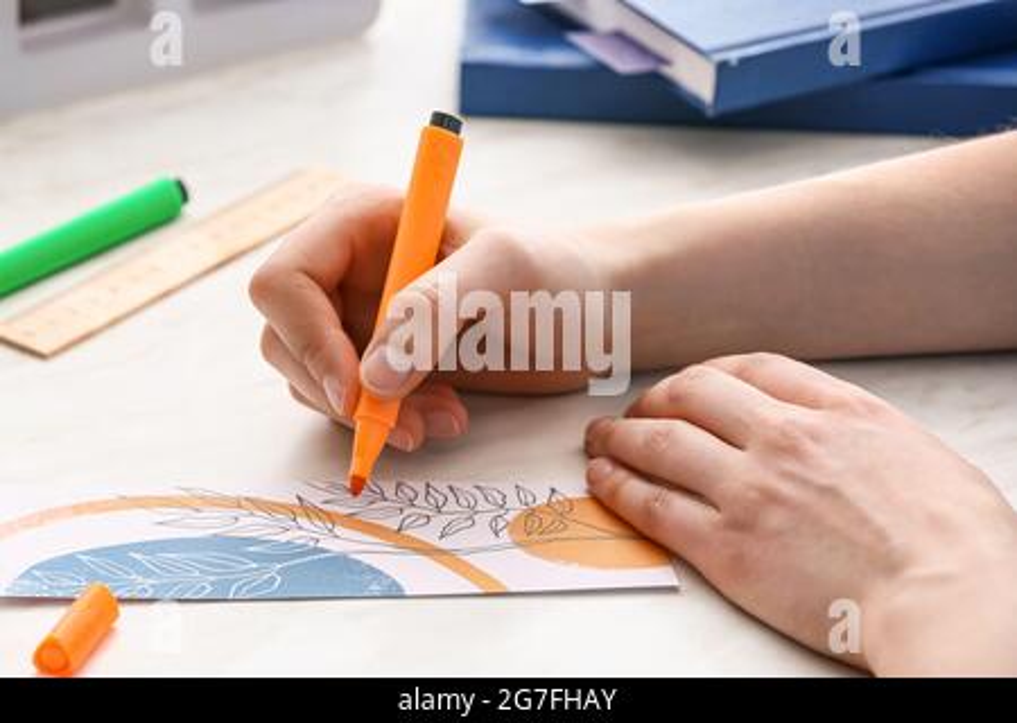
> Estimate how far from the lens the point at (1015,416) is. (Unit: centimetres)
Around 81.6 cm.
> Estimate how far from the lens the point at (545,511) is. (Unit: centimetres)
Around 76.4 cm.
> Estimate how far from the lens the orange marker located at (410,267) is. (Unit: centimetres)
Around 78.3 cm.
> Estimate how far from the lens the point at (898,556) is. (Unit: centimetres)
Around 70.9 cm.
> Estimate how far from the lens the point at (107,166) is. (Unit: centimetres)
Around 94.9 cm.
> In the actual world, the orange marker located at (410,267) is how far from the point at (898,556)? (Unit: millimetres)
Looks like 185 mm.
